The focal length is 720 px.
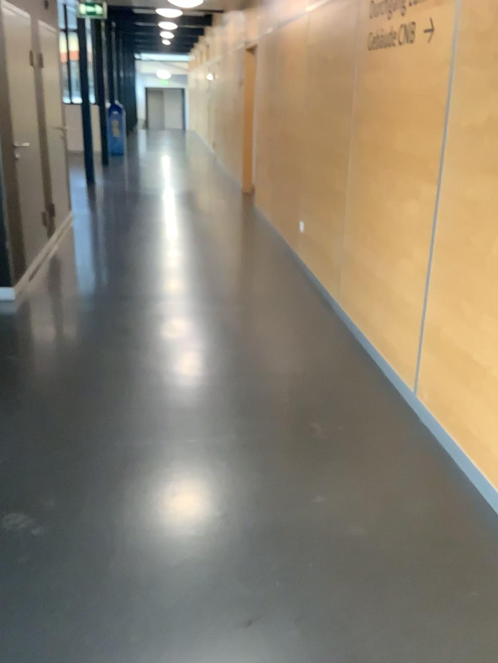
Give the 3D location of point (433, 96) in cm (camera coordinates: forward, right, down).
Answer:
(317, 81, -103)

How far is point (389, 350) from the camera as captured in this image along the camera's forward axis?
3.91m

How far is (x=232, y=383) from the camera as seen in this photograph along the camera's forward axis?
3747mm

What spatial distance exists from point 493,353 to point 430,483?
594 millimetres

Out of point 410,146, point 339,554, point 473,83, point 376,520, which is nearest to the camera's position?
point 339,554

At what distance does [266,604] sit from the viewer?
6.91 ft

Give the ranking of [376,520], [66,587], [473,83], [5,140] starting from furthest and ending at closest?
[5,140], [473,83], [376,520], [66,587]

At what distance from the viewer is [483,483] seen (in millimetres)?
2688

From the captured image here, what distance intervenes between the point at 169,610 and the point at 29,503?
0.80 meters

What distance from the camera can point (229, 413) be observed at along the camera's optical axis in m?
3.40

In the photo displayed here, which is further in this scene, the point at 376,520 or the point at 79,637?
the point at 376,520

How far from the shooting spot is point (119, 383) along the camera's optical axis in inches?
145

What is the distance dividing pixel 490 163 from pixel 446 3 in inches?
32.6

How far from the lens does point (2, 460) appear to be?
2.90 meters

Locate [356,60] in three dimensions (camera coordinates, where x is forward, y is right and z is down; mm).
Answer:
(4881, 725, -1827)

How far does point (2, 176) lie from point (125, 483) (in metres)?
2.75

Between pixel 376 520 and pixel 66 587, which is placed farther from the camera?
pixel 376 520

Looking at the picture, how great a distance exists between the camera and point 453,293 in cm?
296

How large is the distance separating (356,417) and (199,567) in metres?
1.36

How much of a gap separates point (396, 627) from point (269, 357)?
227 centimetres

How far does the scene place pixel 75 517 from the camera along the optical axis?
2.53m

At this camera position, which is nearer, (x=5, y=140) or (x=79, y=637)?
(x=79, y=637)

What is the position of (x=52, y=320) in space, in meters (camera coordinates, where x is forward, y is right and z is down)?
(4.68, -1.27, -0.07)
